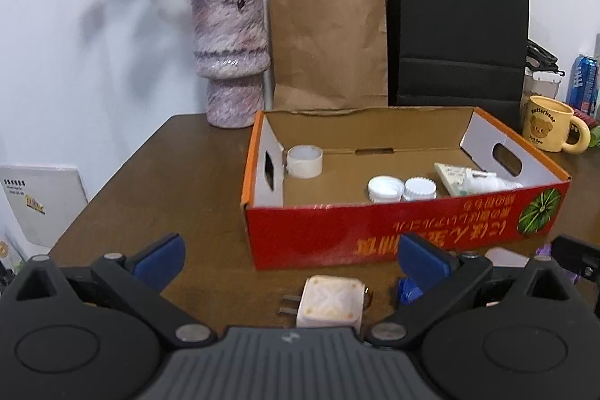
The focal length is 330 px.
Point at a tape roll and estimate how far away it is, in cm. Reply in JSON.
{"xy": [304, 160], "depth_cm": 43.1}
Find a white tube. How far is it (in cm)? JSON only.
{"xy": [488, 180], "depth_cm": 31.3}
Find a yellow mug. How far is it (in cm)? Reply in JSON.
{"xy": [549, 130], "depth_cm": 45.7}
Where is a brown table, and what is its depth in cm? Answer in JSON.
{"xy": [187, 177], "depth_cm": 43.7}
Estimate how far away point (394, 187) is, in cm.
36.6
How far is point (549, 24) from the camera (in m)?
0.549
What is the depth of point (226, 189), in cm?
40.9
